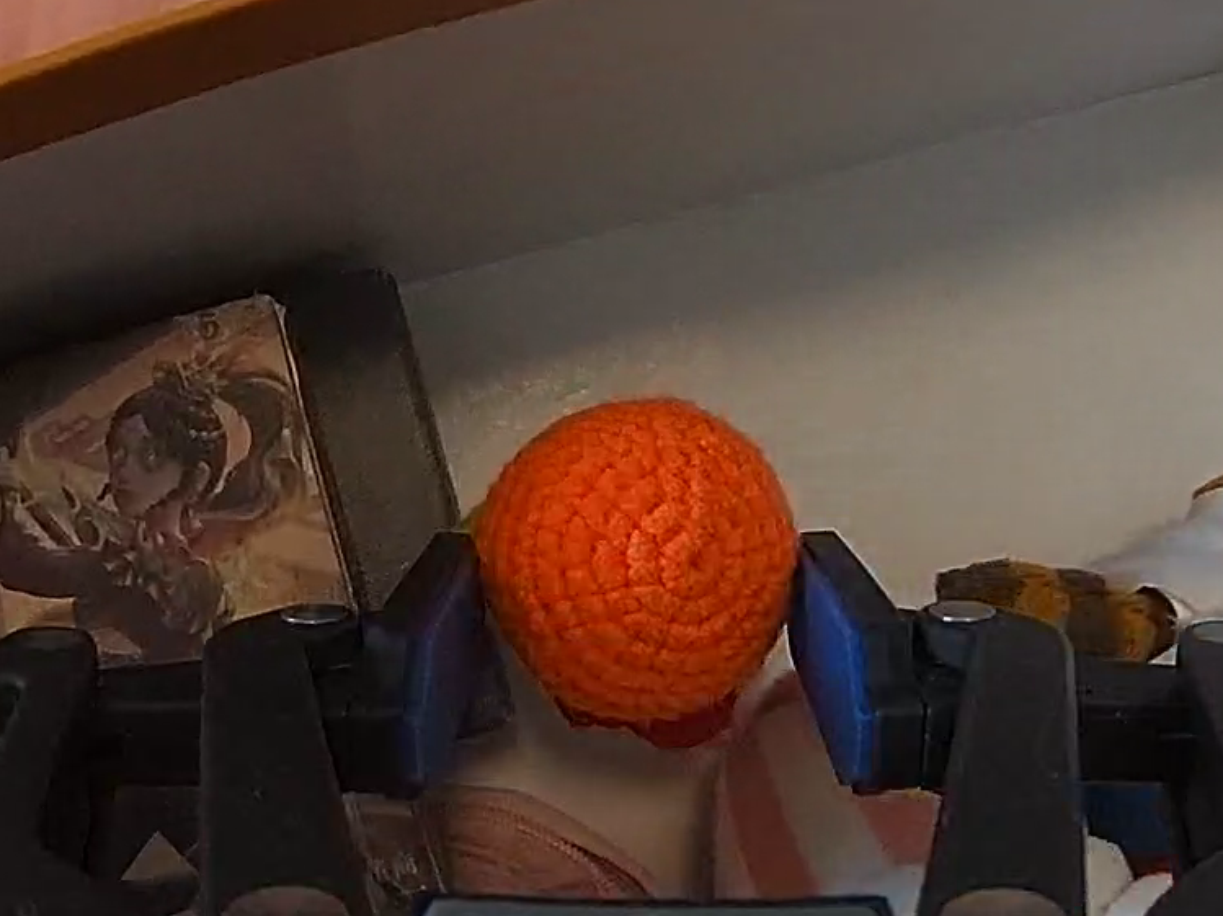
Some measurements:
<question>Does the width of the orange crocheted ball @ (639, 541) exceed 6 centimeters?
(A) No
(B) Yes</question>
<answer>(A)</answer>
